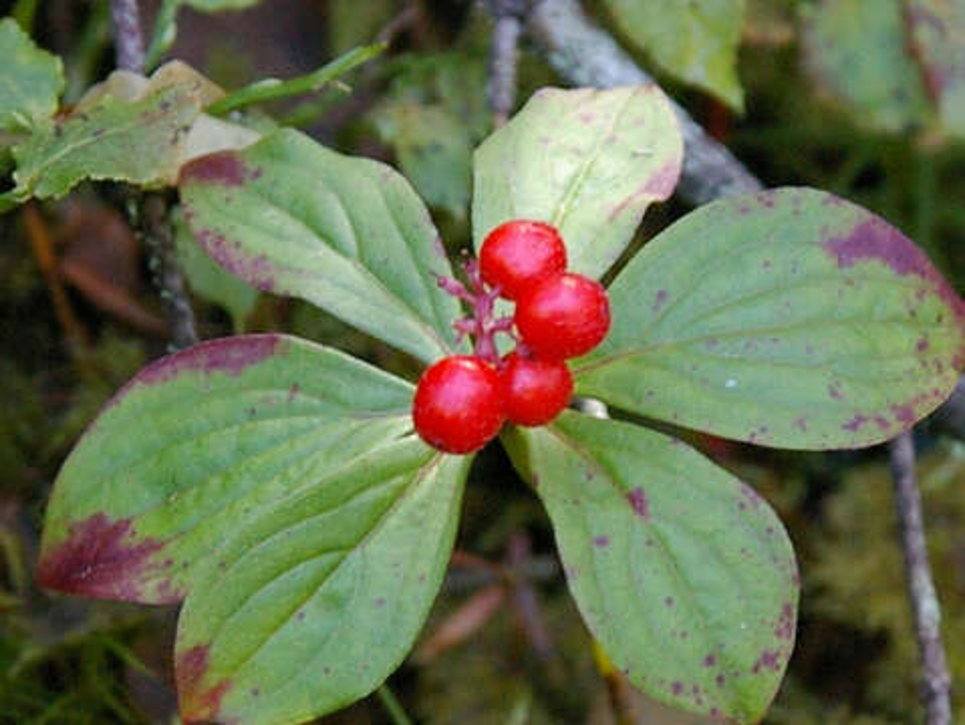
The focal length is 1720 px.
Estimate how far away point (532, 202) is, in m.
0.176
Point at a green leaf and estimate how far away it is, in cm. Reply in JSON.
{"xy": [208, 460], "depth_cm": 16.5}
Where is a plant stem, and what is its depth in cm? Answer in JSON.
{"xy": [295, 83], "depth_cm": 18.6}
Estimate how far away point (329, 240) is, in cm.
17.5
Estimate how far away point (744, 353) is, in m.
0.164
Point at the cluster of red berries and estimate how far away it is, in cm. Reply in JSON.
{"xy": [538, 337], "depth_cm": 15.5}
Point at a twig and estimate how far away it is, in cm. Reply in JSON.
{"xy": [166, 268], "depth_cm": 19.5}
